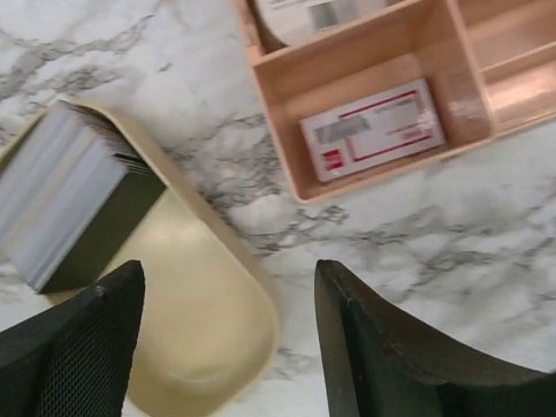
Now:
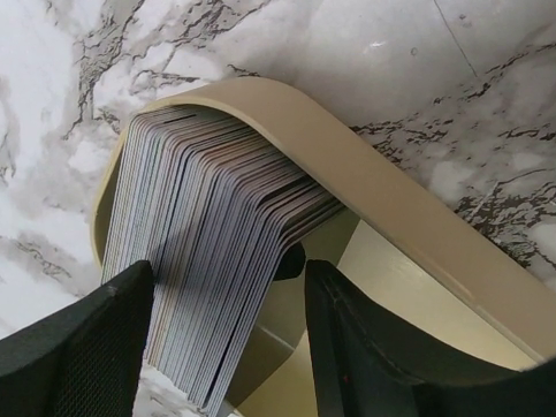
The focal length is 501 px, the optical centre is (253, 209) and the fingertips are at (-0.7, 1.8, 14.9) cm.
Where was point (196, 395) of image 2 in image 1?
[30, 273]
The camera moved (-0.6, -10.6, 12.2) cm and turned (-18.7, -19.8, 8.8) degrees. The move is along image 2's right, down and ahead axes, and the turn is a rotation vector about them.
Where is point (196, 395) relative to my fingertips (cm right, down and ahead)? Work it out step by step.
In image 1: (30, 273)
Lens distortion: small
Corrected for the turn = (30, 273) rotated by (18.7, 19.8, -8.8) degrees = (215, 127)
Disparity in y = 127 - 395 = -268 px
Pixels from centre = 127 - 209 = -82 px
Depth = (focal length * move down - pixels from centre * move ahead) / disparity = (501 * (-10.6) - (-82) * 12.2) / (-268) = (-5310.6 - (-1000.4)) / (-268) = -4310.2 / (-268) = 16.1 cm
Right of the camera = (x - centre x) * depth / focal length = (196 - 253) * 16.1 / 501 = -1.8 cm
Down from the camera = (y - centre y) * depth / focal length = (395 - 209) * 16.1 / 501 = 6.0 cm
Offset = (right, down, depth) - fingertips = (-1.8, 6.0, 16.1) - (-0.7, 1.8, 14.9) = (-1.1, 4.2, 1.2) cm
Between the fingers? no
